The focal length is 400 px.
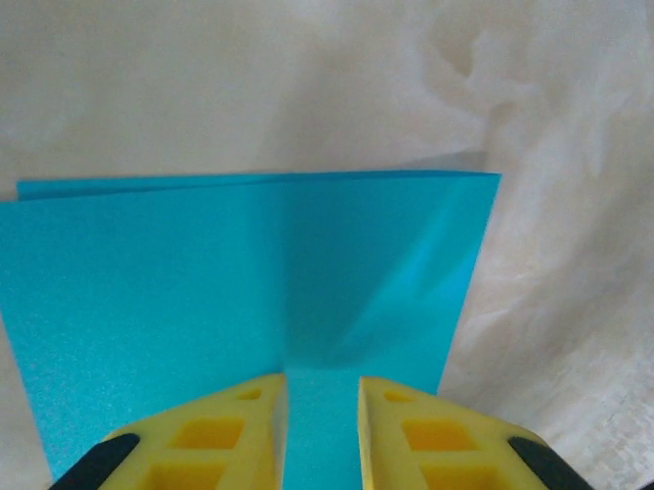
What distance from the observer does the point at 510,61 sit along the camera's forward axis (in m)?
0.089

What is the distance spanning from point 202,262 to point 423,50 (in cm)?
5.8

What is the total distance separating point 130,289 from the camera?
6.8 centimetres

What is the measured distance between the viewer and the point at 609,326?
0.597 ft

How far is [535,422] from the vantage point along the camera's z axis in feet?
0.610

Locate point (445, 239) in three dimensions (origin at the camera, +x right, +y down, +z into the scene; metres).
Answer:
(0.031, -0.002, 0.100)

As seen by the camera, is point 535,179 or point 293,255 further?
point 535,179

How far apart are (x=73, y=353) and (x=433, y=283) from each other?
0.081m

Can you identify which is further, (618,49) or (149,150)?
(618,49)

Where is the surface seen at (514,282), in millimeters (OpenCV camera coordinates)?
(62, 11, 128)

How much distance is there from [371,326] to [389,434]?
1.48 inches

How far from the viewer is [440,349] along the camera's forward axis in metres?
0.120

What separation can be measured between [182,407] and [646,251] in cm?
19.0

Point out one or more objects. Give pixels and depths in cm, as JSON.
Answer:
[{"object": "paper", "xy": [205, 277], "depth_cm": 7.4}]

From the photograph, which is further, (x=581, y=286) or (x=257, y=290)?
(x=581, y=286)

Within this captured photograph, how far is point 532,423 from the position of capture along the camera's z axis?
18.5cm

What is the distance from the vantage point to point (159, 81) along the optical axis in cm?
5.9

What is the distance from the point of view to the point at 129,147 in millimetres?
60
